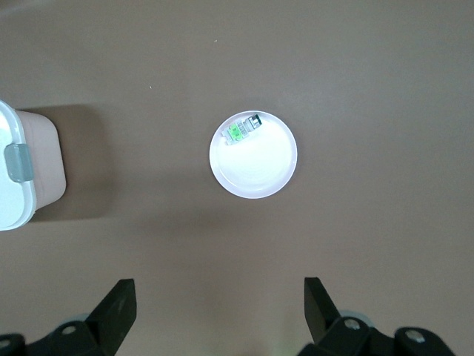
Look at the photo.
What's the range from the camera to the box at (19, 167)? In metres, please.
0.488

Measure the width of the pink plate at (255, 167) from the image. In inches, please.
7.4

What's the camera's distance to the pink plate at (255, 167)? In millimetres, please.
624

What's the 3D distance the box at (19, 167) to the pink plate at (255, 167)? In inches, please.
17.1

